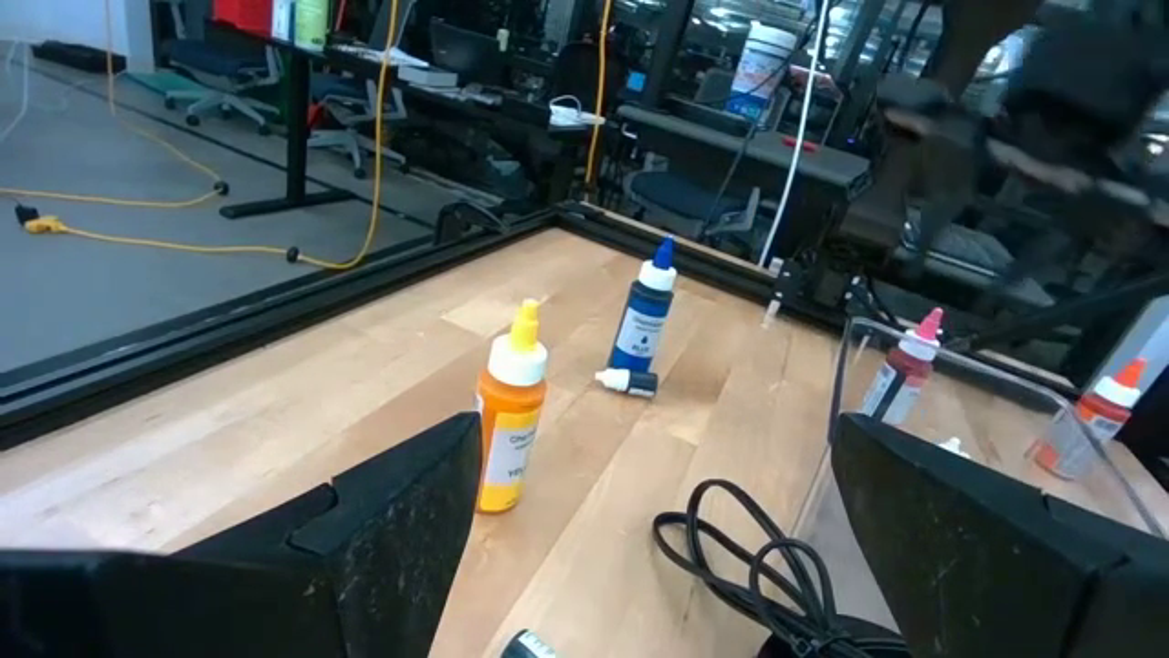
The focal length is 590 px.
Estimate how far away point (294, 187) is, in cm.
283.3
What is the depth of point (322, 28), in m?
2.135
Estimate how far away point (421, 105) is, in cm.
217.4
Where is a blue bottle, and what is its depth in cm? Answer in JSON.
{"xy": [651, 291], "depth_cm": 44.9}
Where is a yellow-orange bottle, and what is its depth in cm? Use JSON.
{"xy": [514, 386], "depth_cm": 29.1}
